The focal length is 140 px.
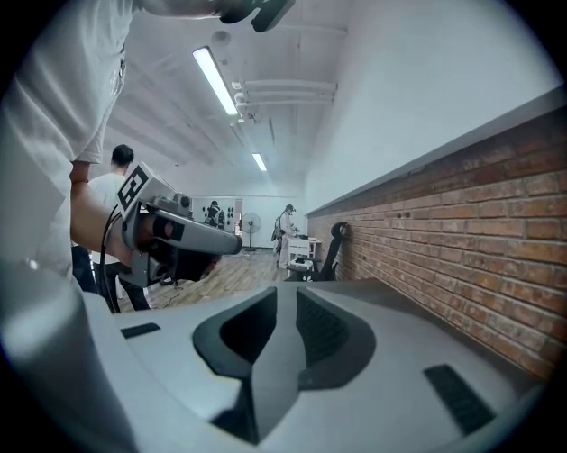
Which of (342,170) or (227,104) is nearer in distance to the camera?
(342,170)

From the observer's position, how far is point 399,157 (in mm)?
489

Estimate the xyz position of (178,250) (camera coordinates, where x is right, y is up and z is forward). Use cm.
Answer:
(-14.7, -3.5, 16.3)

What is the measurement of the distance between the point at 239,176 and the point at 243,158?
0.759m

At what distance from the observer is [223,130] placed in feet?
9.235

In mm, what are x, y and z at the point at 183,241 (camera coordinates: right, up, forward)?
(-115, -18, 137)

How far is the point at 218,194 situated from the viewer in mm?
4915

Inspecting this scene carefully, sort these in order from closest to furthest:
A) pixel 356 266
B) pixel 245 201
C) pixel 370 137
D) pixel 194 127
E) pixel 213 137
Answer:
pixel 370 137
pixel 356 266
pixel 194 127
pixel 213 137
pixel 245 201

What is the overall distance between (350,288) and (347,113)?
4.881 feet

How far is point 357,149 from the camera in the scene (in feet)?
2.997

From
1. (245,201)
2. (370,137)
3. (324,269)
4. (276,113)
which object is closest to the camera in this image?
(370,137)

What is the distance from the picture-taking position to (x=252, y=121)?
1.879m

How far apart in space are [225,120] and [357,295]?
3.735m

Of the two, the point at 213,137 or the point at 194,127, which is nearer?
the point at 194,127

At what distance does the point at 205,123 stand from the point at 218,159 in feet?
6.914

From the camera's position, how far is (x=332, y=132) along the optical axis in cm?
150.8

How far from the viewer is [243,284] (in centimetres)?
227.6

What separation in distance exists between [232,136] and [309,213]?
3.017 meters

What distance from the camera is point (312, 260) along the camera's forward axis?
1.816 metres

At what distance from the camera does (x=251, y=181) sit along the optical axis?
15.724 feet

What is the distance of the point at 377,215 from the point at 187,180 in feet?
21.170

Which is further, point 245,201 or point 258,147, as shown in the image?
point 245,201

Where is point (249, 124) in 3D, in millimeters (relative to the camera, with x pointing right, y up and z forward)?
(-595, 1751, 1982)
